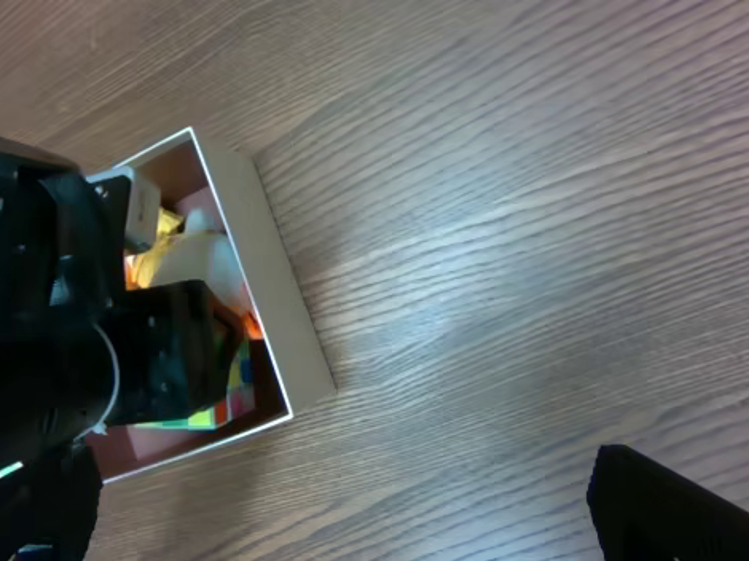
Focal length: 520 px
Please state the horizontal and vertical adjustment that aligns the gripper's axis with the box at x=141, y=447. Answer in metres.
left 0.167 metres / down 0.234 metres
